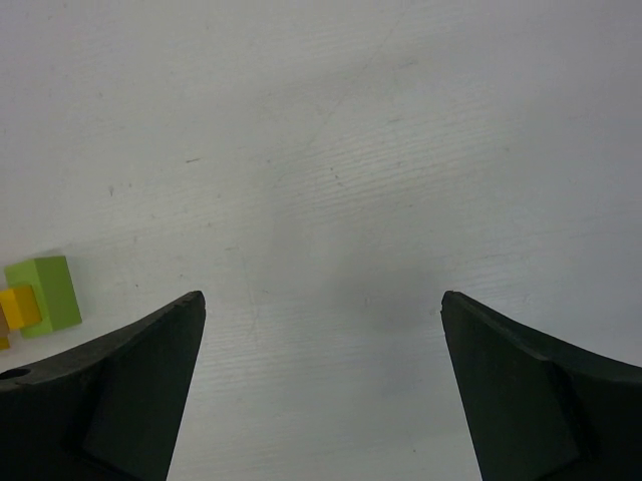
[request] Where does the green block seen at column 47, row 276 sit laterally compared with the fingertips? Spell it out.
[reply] Left: eighteen centimetres
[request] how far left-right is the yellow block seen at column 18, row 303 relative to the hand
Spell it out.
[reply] Left: nineteen centimetres
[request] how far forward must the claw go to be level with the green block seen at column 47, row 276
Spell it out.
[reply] Seven centimetres
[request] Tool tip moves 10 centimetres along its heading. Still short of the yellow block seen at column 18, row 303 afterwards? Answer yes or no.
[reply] No
